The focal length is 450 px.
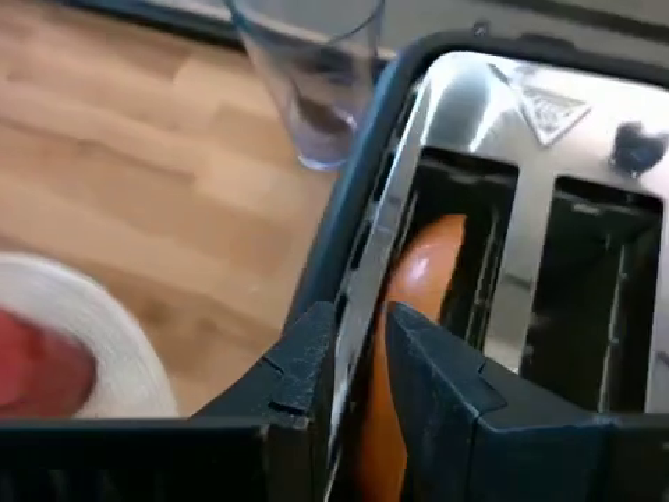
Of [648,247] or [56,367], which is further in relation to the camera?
[56,367]

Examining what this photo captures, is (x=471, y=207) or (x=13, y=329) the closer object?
(x=471, y=207)

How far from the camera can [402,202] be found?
15.1 cm

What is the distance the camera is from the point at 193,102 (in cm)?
39.9

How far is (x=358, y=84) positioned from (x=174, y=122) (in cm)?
19.9

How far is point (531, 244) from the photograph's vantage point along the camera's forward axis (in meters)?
0.146

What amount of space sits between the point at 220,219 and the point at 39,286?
5.89 inches

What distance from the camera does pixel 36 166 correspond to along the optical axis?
390 mm

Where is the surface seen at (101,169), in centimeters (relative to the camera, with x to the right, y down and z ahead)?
(-19.9, -7.0, 38.4)

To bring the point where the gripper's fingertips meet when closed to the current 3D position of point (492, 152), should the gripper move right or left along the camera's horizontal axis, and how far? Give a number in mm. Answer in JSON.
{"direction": "right", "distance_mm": 46}

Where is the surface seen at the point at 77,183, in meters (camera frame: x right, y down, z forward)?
(-0.218, -0.057, 0.381)

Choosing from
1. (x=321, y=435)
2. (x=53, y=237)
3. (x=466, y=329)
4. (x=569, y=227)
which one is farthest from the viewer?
(x=53, y=237)

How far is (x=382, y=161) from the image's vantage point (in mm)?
161

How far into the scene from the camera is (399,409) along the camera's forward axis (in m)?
0.095

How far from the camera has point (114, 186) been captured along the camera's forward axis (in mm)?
377

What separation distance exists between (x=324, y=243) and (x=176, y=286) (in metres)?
0.231

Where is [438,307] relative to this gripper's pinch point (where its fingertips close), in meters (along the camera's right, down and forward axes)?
(0.019, -0.004, 0.014)

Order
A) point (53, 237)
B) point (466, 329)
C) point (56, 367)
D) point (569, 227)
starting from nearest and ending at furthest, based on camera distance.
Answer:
point (466, 329) < point (569, 227) < point (56, 367) < point (53, 237)

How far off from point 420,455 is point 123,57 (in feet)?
1.507

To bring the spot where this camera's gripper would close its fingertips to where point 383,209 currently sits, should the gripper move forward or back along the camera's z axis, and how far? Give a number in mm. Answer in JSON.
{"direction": "forward", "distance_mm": 41}

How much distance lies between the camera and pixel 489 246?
5.92 inches

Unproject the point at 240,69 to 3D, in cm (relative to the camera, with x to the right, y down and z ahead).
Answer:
(-8.5, -16.4, 40.8)

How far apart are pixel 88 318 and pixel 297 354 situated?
1.040 feet

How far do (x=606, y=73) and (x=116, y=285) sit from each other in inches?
13.20

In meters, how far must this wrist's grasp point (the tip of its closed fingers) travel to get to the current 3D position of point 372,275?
0.033

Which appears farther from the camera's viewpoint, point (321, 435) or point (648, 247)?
point (648, 247)

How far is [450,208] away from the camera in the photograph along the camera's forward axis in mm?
159
